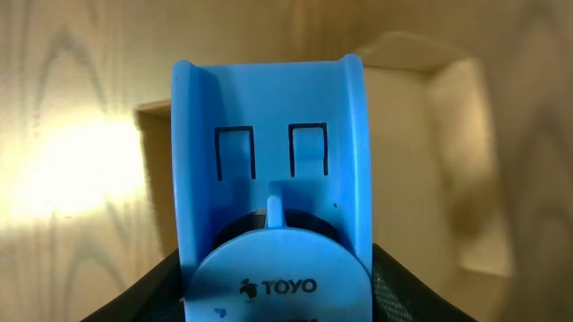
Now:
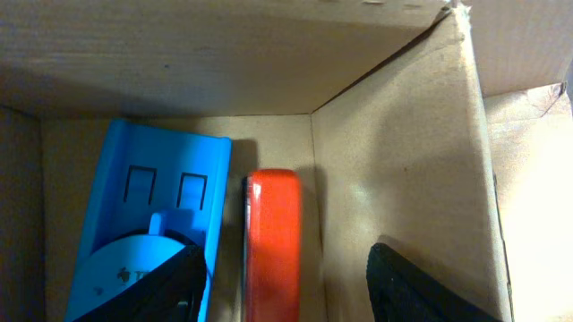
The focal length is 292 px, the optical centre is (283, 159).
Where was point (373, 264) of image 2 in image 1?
on the gripper
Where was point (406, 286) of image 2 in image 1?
on the gripper
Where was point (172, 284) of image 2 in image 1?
on the gripper
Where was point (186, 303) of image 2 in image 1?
on the gripper
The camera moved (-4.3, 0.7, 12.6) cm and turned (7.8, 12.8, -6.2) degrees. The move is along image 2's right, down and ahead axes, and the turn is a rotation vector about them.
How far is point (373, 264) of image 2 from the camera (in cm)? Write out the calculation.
Match in image 1: it moves with the camera, so can't triangulate
Depth by eye ≈ 8.9 cm
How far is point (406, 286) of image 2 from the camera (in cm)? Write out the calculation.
Match in image 1: it moves with the camera, so can't triangulate
Depth by eye ≈ 6.7 cm
